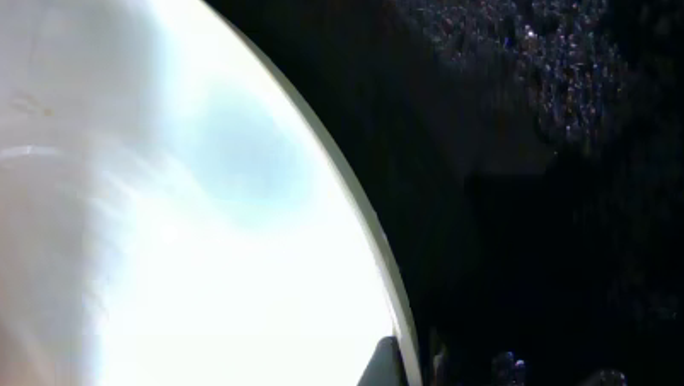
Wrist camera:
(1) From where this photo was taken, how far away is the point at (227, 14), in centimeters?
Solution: It's roughly 10.5 centimeters from the lens.
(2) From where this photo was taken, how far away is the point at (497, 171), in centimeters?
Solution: It's roughly 9.0 centimeters from the lens.
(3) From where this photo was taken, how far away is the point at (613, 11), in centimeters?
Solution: It's roughly 7.6 centimeters from the lens.
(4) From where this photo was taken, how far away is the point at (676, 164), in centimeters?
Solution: It's roughly 7.8 centimeters from the lens.
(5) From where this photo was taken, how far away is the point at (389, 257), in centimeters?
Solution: It's roughly 9.8 centimeters from the lens.
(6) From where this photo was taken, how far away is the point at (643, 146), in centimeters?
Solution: It's roughly 7.9 centimeters from the lens.
